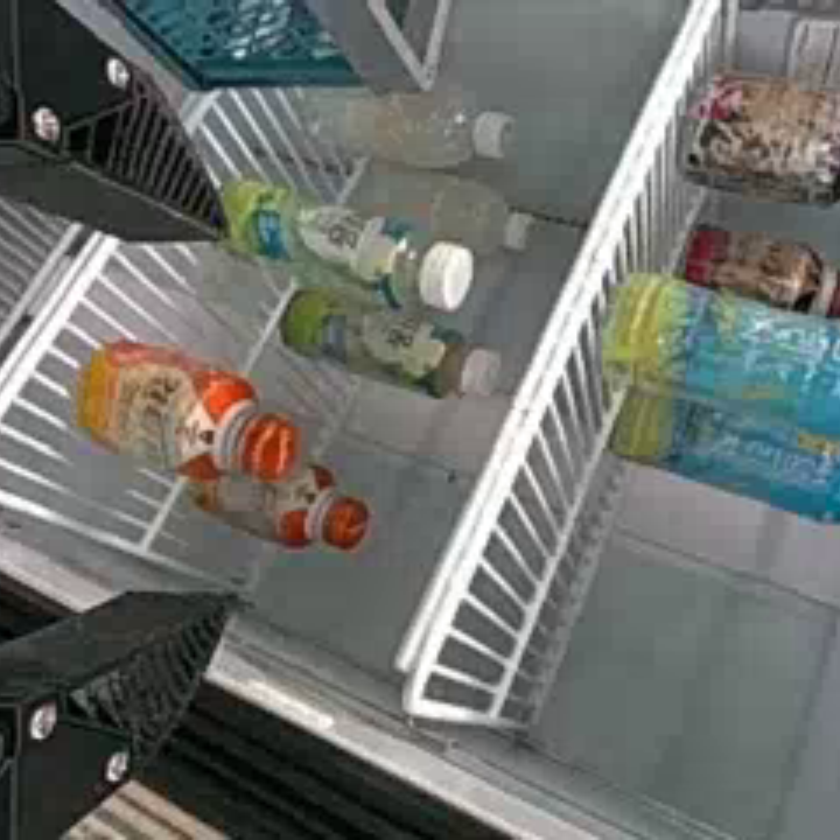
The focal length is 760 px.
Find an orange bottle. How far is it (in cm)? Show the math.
Pixel: (169, 411)
Edge pixels: (82, 376), (293, 460)
Size in pixels = √((293 − 82)² + (460 − 376)²) = 227 px
True size ≈ 13.8 cm
Distance = focal length × true size ÷ size in pixels = 760 × 13.8 ÷ 227 = 46.2 cm
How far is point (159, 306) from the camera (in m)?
0.52
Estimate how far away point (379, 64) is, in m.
0.40
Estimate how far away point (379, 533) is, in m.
0.69
